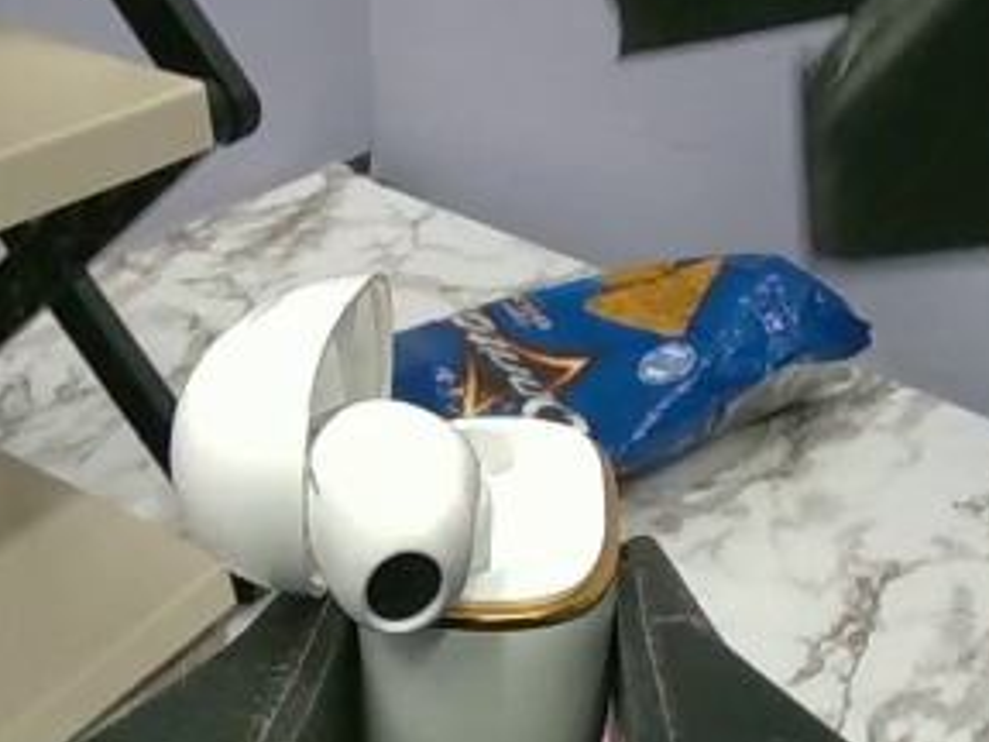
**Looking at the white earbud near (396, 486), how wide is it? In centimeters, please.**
1.3

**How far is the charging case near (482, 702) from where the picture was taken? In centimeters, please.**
10.7

